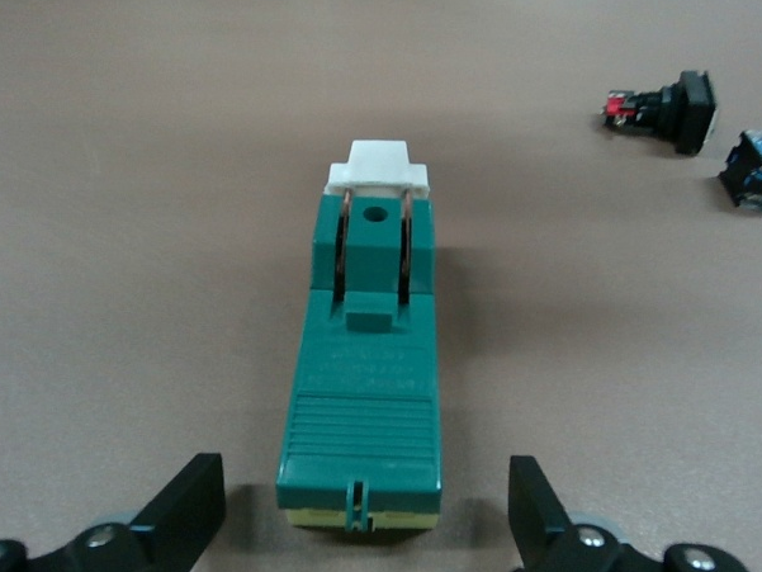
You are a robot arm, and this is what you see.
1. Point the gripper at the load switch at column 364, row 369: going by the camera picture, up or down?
Go up to aim at the load switch at column 364, row 369.
